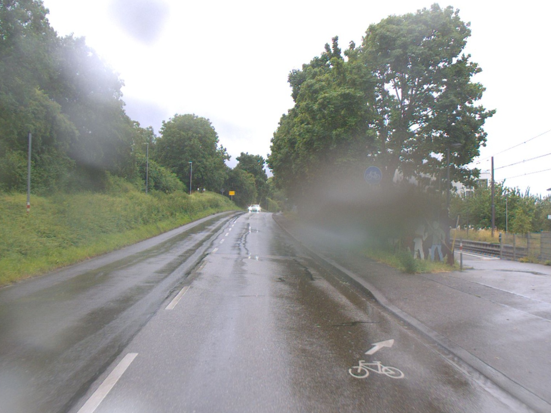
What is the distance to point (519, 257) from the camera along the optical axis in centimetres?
3048

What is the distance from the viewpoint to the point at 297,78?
46267 mm

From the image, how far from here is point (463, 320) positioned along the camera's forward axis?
28.7 feet

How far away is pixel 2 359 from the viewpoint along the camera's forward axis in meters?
6.44

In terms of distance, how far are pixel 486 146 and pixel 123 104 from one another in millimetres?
36854

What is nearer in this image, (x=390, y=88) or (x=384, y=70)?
(x=384, y=70)

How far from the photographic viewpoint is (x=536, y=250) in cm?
2722

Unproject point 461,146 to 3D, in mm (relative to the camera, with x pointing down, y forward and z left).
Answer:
(-2309, 25295, -7504)

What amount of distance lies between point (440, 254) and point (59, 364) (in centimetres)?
1573

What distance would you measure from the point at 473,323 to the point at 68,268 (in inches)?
442

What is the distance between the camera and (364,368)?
6.25 meters

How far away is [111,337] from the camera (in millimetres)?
7566

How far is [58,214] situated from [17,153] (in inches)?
523

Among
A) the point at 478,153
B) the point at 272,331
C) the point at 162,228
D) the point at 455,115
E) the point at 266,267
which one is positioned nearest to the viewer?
the point at 272,331

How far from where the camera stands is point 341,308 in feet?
33.5

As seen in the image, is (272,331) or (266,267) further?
(266,267)

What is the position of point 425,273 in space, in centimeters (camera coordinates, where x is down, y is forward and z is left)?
(151, 1476, -353)

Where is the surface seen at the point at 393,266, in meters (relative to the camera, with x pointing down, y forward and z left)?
(1.50, 16.38, -3.08)

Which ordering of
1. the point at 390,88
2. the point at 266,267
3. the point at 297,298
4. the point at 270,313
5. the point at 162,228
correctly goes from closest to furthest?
the point at 270,313
the point at 297,298
the point at 266,267
the point at 390,88
the point at 162,228

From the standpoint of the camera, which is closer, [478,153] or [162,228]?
[478,153]

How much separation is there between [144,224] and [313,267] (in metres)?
17.4

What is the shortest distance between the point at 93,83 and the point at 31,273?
35129 mm

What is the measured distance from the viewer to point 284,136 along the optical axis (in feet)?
183
